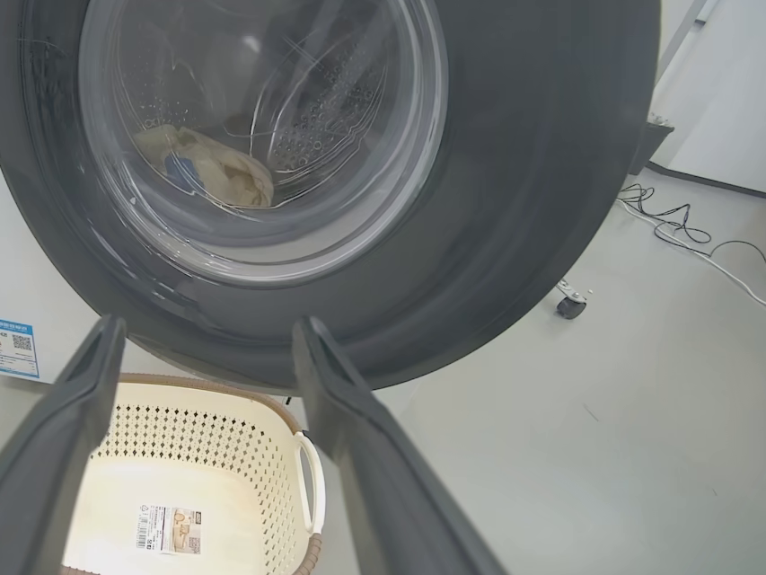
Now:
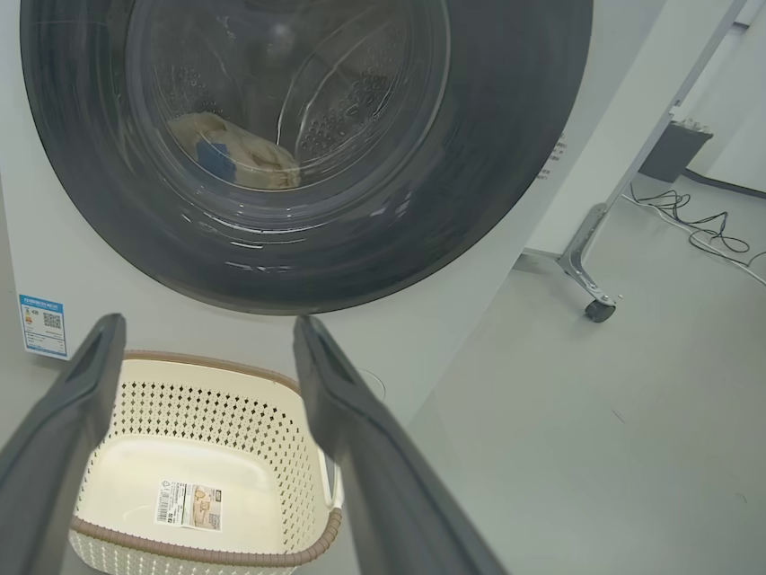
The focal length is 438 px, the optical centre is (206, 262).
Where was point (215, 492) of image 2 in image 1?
[196, 514]
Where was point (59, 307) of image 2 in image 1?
[28, 329]
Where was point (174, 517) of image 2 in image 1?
[153, 544]
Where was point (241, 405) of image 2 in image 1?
[219, 424]
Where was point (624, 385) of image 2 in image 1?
[599, 382]
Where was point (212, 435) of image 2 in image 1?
[190, 454]
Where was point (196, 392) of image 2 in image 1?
[172, 412]
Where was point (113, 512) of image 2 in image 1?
[91, 539]
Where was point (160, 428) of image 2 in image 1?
[137, 449]
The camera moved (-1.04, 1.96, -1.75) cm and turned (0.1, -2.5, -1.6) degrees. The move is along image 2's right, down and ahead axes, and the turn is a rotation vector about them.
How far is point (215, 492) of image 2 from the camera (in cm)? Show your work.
Same point in image 1: (196, 514)
Lens distortion: small
Corrected for the turn = (196, 514) rotated by (-0.1, 2.5, 1.6) degrees = (208, 515)
Shift in y = 515 - 492 = 23 px
Pixels from centre = 515 - 262 = 253 px
Depth = (focal length · move down - pixels from centre · move ahead) / shift = (438 · 1.96 - 253 · (-1.75)) / 23 = (858.48 - (-442.75)) / 23 = 1301.23 / 23 = 56.6 cm
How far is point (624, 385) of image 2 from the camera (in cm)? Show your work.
Same point in image 1: (599, 382)
Lens distortion: too large to triangulate
Estimated depth ≈ 84.6 cm
